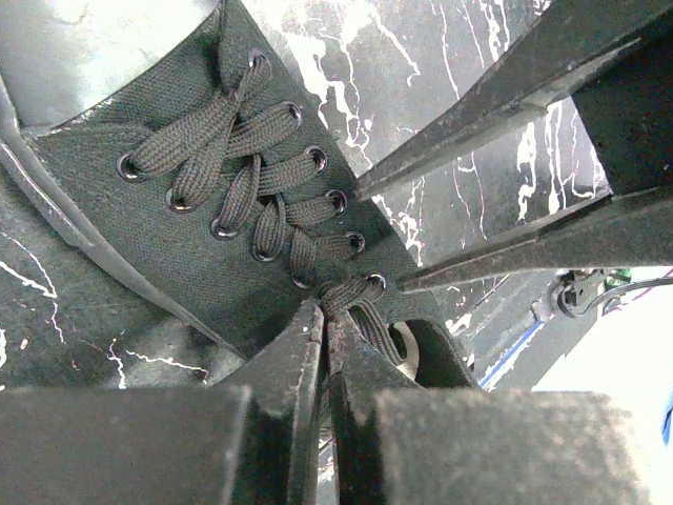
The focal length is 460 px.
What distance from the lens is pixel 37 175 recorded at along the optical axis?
0.121 metres

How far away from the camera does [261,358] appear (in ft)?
0.313

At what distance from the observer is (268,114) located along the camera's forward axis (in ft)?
0.444

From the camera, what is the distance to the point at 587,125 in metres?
0.147

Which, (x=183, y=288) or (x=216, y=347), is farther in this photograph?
(x=216, y=347)

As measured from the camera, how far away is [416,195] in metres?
0.253

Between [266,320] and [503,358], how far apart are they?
0.245 m

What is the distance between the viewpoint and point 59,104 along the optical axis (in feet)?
0.371

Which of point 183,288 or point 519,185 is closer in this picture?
point 183,288

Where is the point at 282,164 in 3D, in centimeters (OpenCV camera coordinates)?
(-1.7, -2.7, 14.3)

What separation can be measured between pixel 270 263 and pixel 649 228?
107 millimetres

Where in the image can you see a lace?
[357,293]

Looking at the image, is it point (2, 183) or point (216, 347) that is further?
point (216, 347)

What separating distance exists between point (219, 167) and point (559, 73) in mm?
91

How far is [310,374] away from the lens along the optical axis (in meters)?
0.090

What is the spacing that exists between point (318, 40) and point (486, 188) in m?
0.150

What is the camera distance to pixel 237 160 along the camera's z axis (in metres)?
0.141

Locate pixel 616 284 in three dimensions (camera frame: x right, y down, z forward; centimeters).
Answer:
(26.8, 3.1, 43.4)
